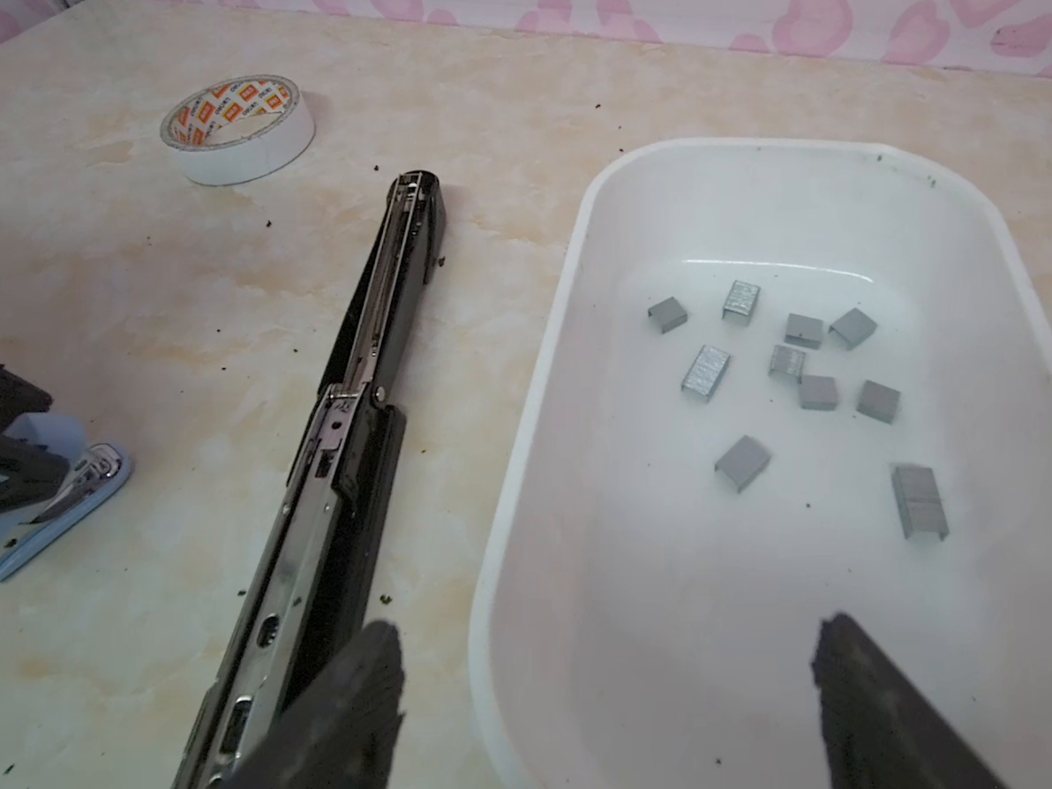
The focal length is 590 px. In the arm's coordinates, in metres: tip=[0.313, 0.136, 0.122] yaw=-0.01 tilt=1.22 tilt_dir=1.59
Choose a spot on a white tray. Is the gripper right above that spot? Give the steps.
White tray: at (657, 588)
Spot straight below the gripper: (628, 768)
Error right in the picture ≈ 0.013 m
Error up in the picture ≈ 0.047 m
Picture right, in the arm's axes = (cos(yaw), sin(yaw)) = (cos(-0.01), sin(-0.01)) = (1.000, -0.010)
Picture up, in the arm's axes = (-sin(yaw), cos(yaw)) = (0.010, 1.000)
Move = error right * picture right + error up * picture up = 0.013 * (1.000, -0.010) + 0.047 * (0.010, 1.000) = (0.013, 0.047) m
New position = tip + move = (0.313, 0.136) + (0.013, 0.047) = (0.326, 0.183) m
Length of the move = sqrt(0.013^2 + 0.047^2) = 0.049 m
Lined up (within 0.02 m)? 0.049 >= 0.02, so no
